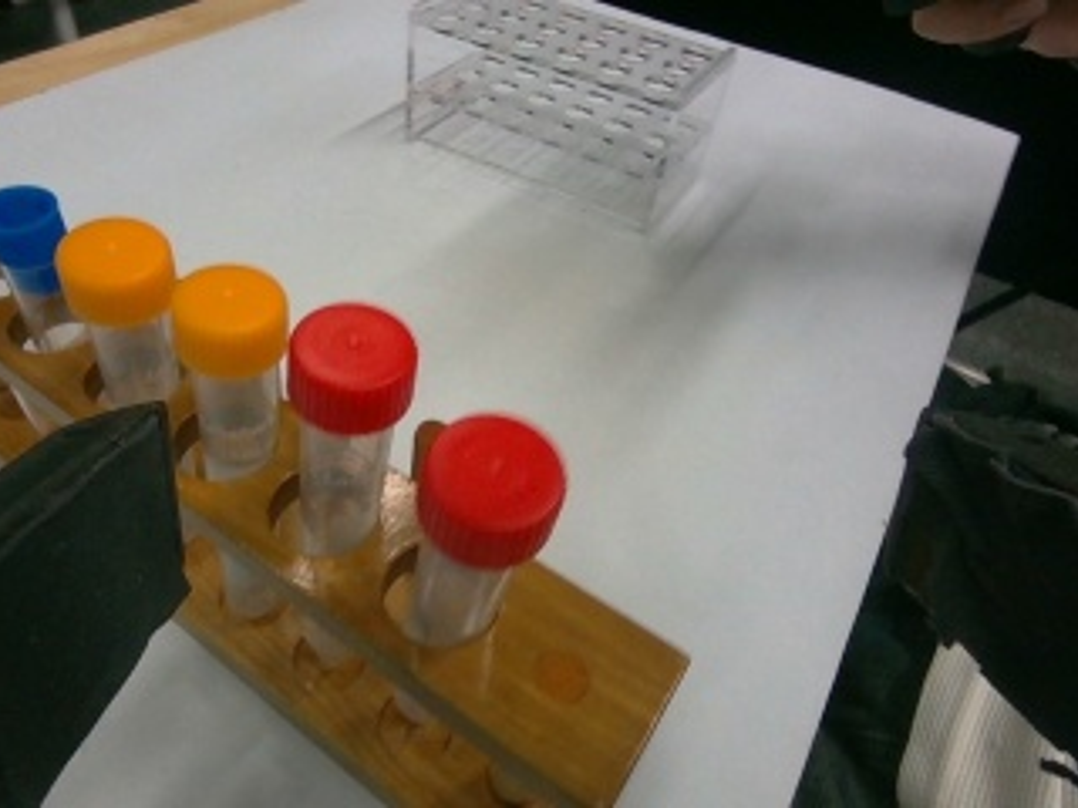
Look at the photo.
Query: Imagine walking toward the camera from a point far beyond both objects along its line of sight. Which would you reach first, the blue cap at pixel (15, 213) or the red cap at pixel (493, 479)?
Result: the blue cap
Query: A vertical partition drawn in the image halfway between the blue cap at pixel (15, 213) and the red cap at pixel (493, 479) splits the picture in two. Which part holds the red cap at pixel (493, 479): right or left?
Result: right
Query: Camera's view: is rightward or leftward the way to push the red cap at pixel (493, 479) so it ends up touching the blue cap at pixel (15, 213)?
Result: leftward
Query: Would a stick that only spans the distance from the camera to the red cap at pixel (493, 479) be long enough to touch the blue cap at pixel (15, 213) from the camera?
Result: no
